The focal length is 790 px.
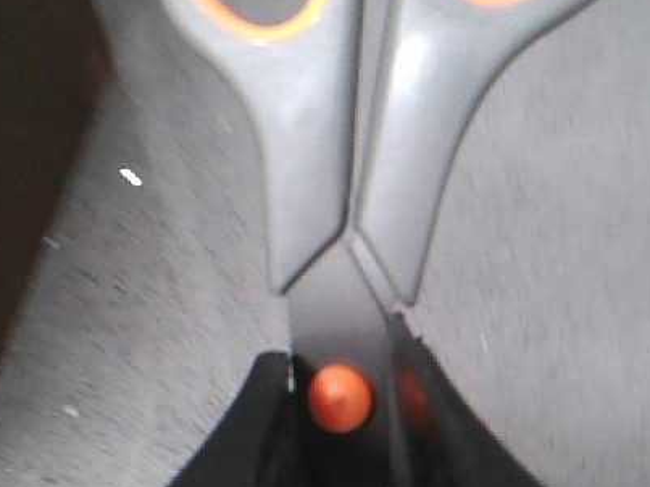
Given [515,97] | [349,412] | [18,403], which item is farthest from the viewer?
[515,97]

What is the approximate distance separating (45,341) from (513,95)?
0.970ft

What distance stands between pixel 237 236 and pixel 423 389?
0.332 metres

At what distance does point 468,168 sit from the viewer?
0.450 m

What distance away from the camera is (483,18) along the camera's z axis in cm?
11.0

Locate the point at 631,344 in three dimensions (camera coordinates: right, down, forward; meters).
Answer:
(0.156, 0.051, 0.410)

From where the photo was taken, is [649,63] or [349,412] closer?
[349,412]

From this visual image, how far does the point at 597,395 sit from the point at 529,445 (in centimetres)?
4.4

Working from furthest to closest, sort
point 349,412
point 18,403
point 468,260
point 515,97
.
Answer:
point 515,97
point 468,260
point 18,403
point 349,412

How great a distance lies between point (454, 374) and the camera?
39.8cm

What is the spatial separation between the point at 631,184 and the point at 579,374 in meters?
0.120

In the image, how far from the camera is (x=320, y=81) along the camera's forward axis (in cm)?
11.1

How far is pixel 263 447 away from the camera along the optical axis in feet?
0.284

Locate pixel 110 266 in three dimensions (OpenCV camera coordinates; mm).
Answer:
(-111, 12, 413)

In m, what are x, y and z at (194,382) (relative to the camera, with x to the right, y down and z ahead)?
(-0.063, 0.067, 0.390)

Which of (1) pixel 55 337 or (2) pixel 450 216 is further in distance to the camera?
(2) pixel 450 216

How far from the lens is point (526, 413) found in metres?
0.392

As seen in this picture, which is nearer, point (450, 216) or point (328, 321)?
point (328, 321)

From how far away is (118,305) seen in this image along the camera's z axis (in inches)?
15.92

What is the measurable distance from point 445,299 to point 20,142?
0.721ft

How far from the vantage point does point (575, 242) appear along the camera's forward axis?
433 mm

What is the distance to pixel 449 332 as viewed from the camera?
40.5 cm

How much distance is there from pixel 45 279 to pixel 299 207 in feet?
1.074
